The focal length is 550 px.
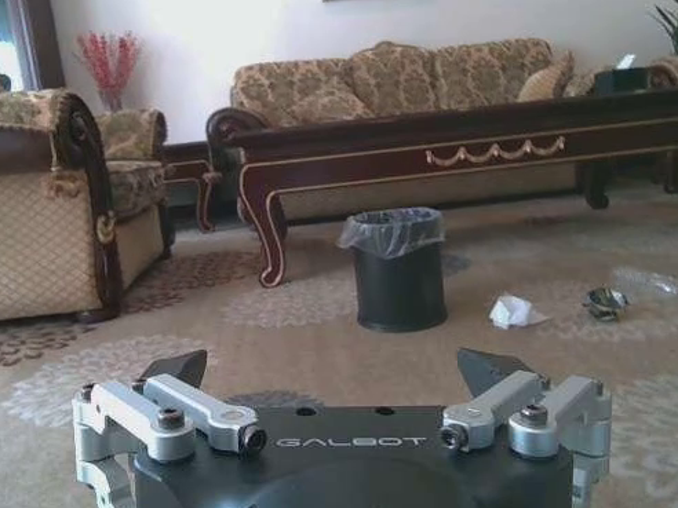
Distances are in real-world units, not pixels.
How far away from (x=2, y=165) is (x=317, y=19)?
272.1cm

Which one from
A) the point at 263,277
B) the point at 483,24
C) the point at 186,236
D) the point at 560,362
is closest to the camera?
the point at 560,362

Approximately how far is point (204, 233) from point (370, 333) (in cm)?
188.9

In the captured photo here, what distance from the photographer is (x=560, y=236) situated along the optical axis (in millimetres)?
2122

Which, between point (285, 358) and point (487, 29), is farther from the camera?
point (487, 29)

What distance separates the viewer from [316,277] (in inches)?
73.29

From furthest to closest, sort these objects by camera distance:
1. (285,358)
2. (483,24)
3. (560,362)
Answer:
(483,24), (285,358), (560,362)

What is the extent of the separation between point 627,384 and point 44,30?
11.949 feet

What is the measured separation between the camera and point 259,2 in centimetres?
352.0

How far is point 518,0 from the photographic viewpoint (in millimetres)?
3688

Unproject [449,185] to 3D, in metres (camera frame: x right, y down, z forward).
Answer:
(0.575, -0.361, 2.867)

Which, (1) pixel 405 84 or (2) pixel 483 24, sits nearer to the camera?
(1) pixel 405 84

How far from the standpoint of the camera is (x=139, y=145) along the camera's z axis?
2.170 meters

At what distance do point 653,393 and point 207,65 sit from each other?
132.05 inches

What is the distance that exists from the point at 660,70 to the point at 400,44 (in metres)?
1.505

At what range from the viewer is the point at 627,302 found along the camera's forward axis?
1252 mm

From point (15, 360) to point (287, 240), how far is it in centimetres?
140.4

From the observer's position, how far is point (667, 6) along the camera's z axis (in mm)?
3797

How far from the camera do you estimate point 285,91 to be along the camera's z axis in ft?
10.944

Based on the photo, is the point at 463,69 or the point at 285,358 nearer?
the point at 285,358

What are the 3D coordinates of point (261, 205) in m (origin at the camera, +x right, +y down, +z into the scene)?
(-0.252, -0.155, 1.735)

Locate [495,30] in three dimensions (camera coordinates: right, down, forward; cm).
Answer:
(106.4, -152.7, 371.6)

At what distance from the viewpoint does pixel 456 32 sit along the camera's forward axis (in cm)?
369.4
